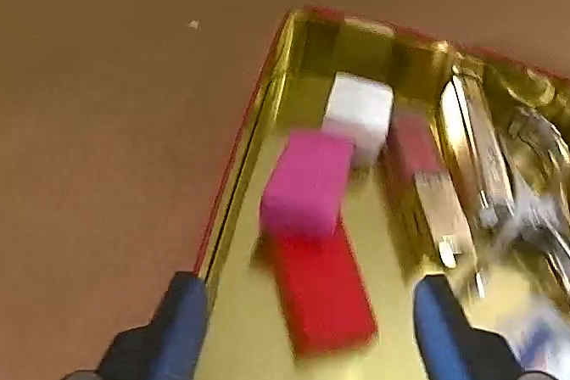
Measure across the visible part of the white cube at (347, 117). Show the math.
Real size ≈ 3.1 cm
Edges: (325, 111), (388, 129)
Size in the image = √((388 - 325)² + (129 - 111)²) = 66 px
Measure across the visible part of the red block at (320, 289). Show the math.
Real size ≈ 3.4 cm
Edges: (282, 299), (361, 279)
Size in the image = √((361 - 282)² + (299 - 279)²) = 81 px
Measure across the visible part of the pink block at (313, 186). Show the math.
Real size ≈ 3.3 cm
Edges: (269, 177), (343, 193)
Size in the image = √((343 - 269)² + (193 - 177)²) = 76 px
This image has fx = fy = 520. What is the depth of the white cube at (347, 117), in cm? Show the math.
Depth = focal length × real size / size in the image = 520 × 3.1 / 66 = 24.4 cm
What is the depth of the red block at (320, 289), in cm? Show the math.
Depth = focal length × real size / size in the image = 520 × 3.4 / 81 = 21.8 cm
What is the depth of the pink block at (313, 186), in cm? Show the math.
Depth = focal length × real size / size in the image = 520 × 3.3 / 76 = 22.6 cm
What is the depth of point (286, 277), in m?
0.210
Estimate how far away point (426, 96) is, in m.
0.301
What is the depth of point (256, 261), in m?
0.234
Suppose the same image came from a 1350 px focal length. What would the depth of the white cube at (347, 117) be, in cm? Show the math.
Depth = focal length × real size / size in the image = 1350 × 3.1 / 66 = 63.4 cm
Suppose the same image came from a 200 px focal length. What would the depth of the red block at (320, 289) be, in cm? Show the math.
Depth = focal length × real size / size in the image = 200 × 3.4 / 81 = 8.4 cm
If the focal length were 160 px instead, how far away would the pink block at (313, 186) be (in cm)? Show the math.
Depth = focal length × real size / size in the image = 160 × 3.3 / 76 = 6.9 cm
